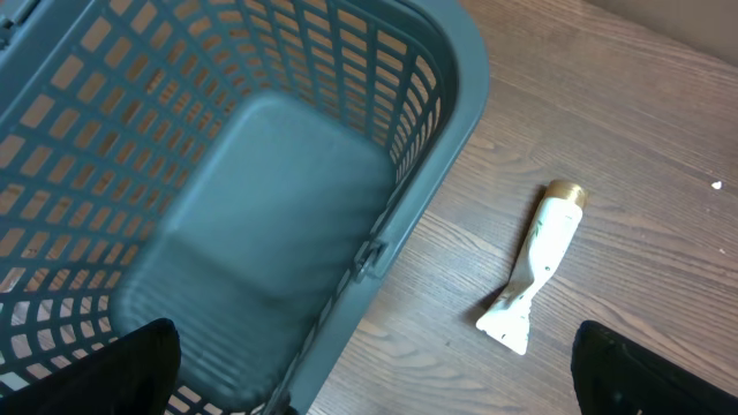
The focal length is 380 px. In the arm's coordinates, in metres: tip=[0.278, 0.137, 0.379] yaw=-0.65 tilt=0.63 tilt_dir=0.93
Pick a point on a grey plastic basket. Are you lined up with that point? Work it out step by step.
Grey plastic basket: pixel (308, 97)
Spot straight below the gripper: (370, 305)
Error right in the picture ≈ -0.083 m
Error up in the picture ≈ 0.237 m
Picture right, in the arm's axes = (cos(yaw), sin(yaw)) = (cos(-0.65), sin(-0.65)) = (0.796, -0.605)
Picture up, in the arm's axes = (-sin(yaw), cos(yaw)) = (0.605, 0.796)
Move = error right × picture right + error up × picture up = -0.083 × (0.796, -0.605) + 0.237 × (0.605, 0.796) = (0.077, 0.239) m
Target = tip + move = (0.278, 0.137) + (0.077, 0.239) = (0.355, 0.376) m
Length of the move = √(0.077² + 0.239²) = 0.251 m
Lined up (within 0.02 m)? 0.251 ≥ 0.02, so no
